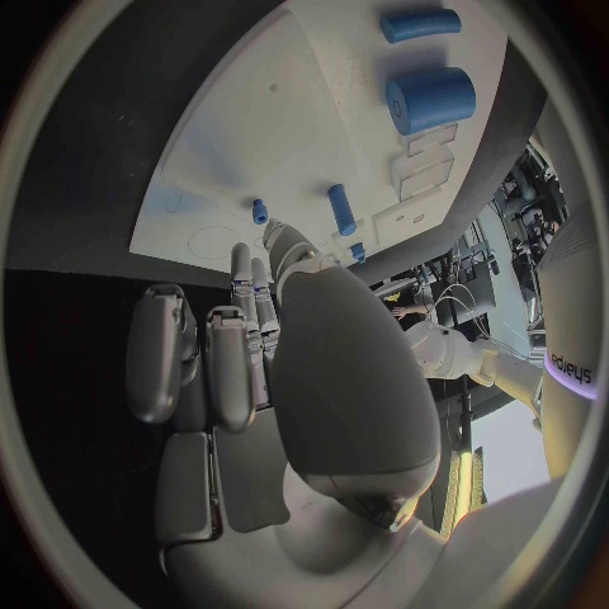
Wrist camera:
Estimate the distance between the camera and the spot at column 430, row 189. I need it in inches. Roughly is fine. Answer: 7
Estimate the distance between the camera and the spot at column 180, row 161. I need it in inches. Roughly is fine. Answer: 3
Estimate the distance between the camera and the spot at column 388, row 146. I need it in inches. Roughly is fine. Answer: 5
